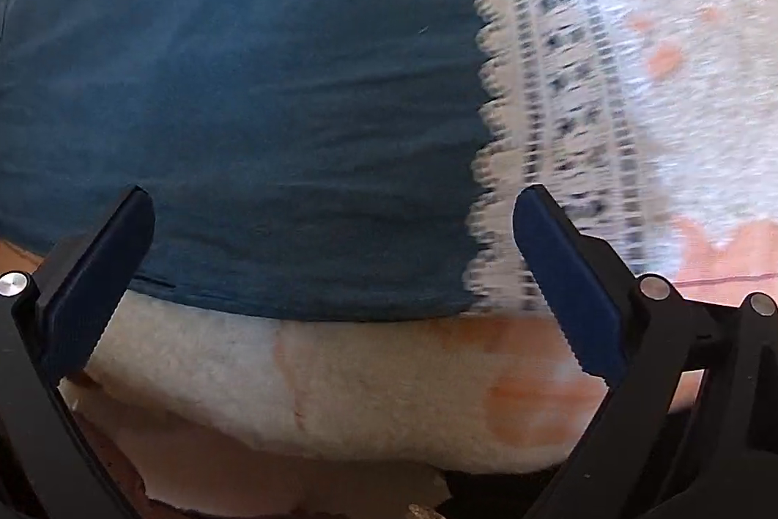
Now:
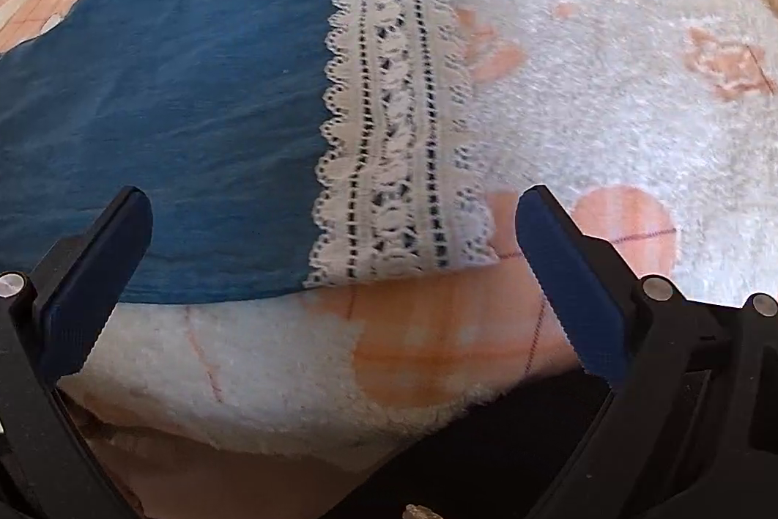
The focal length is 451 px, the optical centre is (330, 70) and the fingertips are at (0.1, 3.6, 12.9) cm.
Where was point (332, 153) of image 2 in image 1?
[494, 145]
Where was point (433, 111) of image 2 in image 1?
[619, 110]
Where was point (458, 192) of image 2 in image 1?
[656, 216]
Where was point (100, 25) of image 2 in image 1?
out of view
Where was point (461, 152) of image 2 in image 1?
[653, 166]
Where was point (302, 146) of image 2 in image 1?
[458, 129]
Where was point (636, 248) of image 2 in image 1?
[772, 287]
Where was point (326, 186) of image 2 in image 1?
[486, 187]
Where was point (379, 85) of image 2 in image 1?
[544, 67]
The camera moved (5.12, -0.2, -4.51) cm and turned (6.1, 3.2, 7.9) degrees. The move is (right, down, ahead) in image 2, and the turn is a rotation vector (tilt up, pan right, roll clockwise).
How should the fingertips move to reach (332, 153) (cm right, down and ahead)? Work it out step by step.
Match in image 1: (494, 145)
Lens distortion: small
With the camera's turn undone = (494, 145) rotated by (-6.1, -3.2, -7.9) degrees = (481, 171)
Parallax in x = 481 - 332 = 149 px
Pixels from centre = 481 - 330 = 151 px
Depth = (focal length * move right - pixels from centre * move ahead) / parallax = (451 * 5.12 - 151 * (-4.51)) / 149 = (2309.12 - (-681.01)) / 149 = 2990.13 / 149 = 20.1 cm
Right of the camera = (x - centre x) * depth / focal length = (332 - 330) * 20.1 / 451 = 0.1 cm
Down from the camera = (y - centre y) * depth / focal length = (153 - 70) * 20.1 / 451 = 3.7 cm
Offset = (right, down, depth) - fingertips = (0.1, 3.7, 20.1) - (0.1, 3.6, 12.9) = (0.0, 0.1, 7.2) cm
Between the fingers? no
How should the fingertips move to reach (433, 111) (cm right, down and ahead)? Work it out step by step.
Match in image 1: (619, 110)
Lens distortion: too large to triangulate
Depth: about 18.2 cm
Right of the camera = (x - centre x) * depth / focal length = (433 - 330) * 18.2 / 451 = 4.2 cm
Down from the camera = (y - centre y) * depth / focal length = (111 - 70) * 18.2 / 451 = 1.7 cm
Offset = (right, down, depth) - fingertips = (4.2, 1.7, 18.2) - (0.1, 3.6, 12.9) = (4.1, -1.9, 5.3) cm
Between the fingers? no
